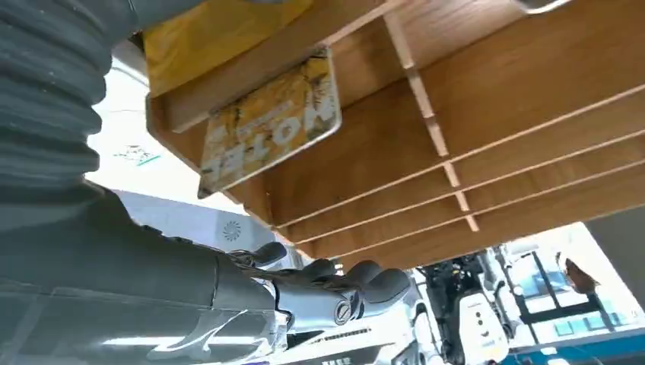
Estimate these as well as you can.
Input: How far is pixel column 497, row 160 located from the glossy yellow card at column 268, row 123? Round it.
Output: around 12 cm
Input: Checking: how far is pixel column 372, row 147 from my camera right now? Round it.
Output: around 18 cm
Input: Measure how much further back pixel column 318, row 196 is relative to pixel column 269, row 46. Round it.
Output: around 6 cm
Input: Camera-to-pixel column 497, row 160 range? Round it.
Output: around 16 cm
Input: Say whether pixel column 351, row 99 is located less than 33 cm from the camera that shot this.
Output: yes
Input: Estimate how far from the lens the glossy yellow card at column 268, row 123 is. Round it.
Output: around 11 cm
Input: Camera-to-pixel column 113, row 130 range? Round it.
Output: around 19 cm
